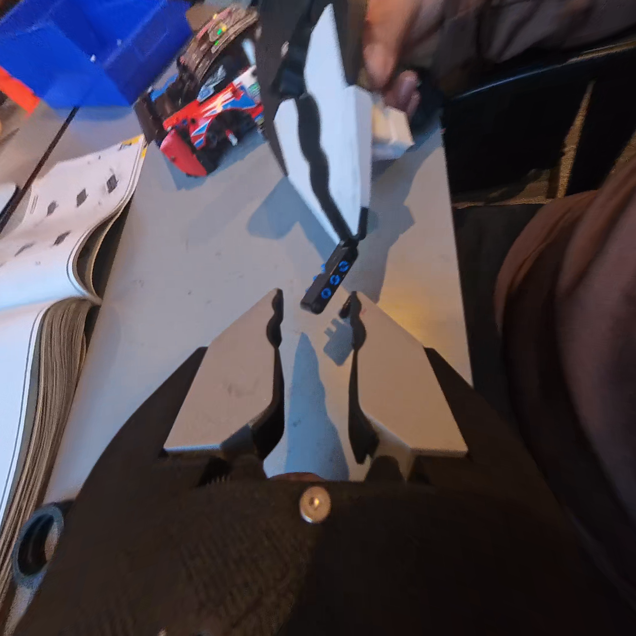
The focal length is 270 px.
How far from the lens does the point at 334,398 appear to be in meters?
0.16

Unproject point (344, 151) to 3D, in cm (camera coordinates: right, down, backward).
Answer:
(1.3, -8.0, -12.8)

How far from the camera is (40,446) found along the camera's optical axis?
20.0 centimetres

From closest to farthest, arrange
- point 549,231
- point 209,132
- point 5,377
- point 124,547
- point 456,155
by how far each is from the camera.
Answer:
1. point 124,547
2. point 5,377
3. point 549,231
4. point 209,132
5. point 456,155

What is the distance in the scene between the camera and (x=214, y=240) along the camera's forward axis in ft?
0.81

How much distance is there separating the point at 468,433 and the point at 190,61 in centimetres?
38.1

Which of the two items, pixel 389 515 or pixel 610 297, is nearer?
pixel 389 515

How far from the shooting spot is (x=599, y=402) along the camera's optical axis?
0.442 feet

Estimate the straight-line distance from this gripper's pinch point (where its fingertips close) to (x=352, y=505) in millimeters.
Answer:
114

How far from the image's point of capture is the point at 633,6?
0.592ft

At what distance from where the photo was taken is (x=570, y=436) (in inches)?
6.13

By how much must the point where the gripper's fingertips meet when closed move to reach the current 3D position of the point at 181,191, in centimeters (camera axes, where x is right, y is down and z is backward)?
(-15.0, -12.4, -14.1)

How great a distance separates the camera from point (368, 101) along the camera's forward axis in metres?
0.12

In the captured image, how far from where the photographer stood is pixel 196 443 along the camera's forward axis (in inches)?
2.52

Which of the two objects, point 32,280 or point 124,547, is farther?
point 32,280

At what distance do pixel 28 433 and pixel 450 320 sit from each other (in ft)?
1.01

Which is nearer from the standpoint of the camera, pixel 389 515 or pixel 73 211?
pixel 389 515

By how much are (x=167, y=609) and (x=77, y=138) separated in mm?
638

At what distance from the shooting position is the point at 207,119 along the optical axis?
0.25 meters

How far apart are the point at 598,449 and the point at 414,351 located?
0.13 m

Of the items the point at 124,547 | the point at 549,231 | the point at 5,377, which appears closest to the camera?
the point at 124,547

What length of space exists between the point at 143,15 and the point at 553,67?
0.66 meters

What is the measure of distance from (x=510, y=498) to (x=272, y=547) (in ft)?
0.16

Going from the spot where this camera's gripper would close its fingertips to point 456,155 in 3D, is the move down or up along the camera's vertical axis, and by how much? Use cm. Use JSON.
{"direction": "up", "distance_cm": 47.3}

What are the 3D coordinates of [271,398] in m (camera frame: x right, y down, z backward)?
(-0.013, 0.023, -0.075)

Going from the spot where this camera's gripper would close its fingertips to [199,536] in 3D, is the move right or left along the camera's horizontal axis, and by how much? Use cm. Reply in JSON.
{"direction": "left", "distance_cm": 2.0}

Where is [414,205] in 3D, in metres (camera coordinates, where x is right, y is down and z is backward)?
(0.072, -0.084, -0.199)
